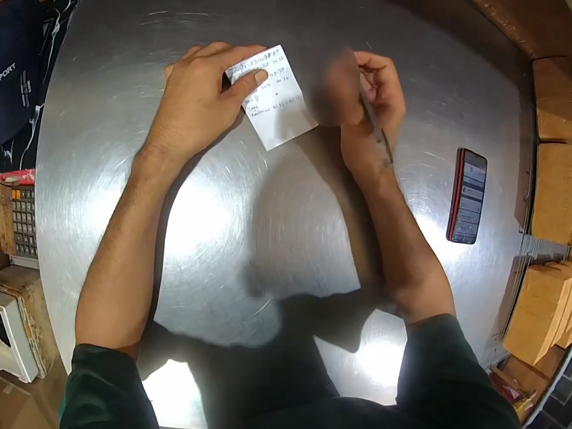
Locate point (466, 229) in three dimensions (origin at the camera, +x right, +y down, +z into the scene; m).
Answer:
(0.314, 0.021, 0.384)

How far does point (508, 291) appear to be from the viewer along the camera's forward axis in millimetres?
463

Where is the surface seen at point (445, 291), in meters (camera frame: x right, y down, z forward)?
(0.219, 0.100, 0.304)

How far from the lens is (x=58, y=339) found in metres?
0.250

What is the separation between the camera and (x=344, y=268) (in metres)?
0.345

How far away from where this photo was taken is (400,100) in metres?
0.252

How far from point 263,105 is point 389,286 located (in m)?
0.288

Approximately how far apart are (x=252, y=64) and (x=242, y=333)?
33.5cm

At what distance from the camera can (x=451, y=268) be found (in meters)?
0.403

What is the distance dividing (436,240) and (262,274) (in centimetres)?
29.1

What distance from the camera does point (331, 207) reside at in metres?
0.334

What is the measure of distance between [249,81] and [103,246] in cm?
22.6

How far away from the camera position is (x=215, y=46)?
239 mm

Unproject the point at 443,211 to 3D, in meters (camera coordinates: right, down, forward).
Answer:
(0.257, -0.010, 0.380)

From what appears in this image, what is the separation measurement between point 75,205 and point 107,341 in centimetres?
16.6

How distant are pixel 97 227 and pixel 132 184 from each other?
107 millimetres

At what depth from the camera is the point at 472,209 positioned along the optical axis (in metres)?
0.380

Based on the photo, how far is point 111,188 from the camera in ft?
0.856
